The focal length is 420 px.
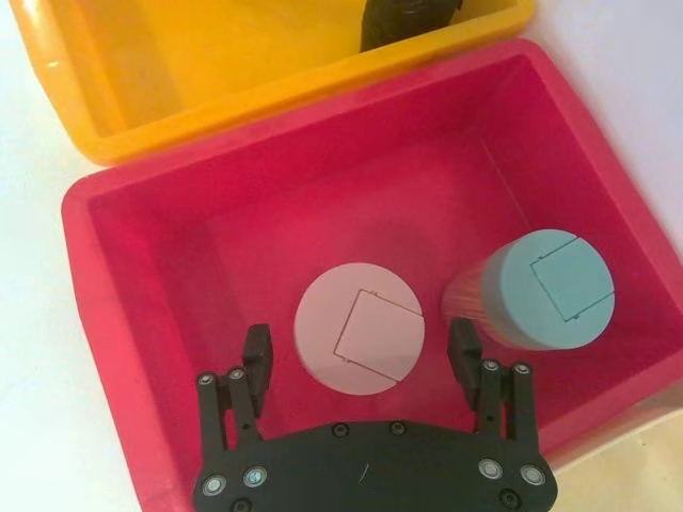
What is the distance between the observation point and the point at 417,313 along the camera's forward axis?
0.523 ft

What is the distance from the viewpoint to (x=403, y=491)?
0.314 feet

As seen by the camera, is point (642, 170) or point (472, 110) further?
point (472, 110)

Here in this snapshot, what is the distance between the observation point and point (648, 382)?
0.18 meters

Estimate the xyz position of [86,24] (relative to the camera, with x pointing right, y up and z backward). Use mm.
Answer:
(-160, 145, -259)

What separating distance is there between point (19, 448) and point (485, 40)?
314 mm

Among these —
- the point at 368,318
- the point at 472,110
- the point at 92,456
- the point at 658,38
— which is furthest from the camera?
the point at 472,110

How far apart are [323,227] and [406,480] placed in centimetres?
16.5

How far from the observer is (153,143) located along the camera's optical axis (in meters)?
0.18

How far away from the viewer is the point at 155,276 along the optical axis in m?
0.23

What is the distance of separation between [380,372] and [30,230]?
8.30 inches

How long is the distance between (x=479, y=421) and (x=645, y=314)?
13.0cm

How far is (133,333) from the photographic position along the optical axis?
0.16 m

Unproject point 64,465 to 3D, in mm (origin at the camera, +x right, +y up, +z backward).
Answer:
(-141, -106, -209)

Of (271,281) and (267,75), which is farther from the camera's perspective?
(267,75)

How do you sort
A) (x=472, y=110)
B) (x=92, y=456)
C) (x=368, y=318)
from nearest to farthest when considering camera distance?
(x=368, y=318)
(x=92, y=456)
(x=472, y=110)

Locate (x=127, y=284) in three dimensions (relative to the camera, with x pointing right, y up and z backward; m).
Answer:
(-0.093, -0.012, -0.179)

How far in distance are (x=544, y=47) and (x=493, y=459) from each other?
0.22 metres

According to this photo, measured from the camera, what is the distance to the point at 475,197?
25.8 centimetres

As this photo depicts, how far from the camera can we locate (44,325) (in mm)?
222

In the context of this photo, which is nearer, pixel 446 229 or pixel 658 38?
pixel 658 38

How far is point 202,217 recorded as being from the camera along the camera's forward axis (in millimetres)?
230

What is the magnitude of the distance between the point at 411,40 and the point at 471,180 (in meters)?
0.09
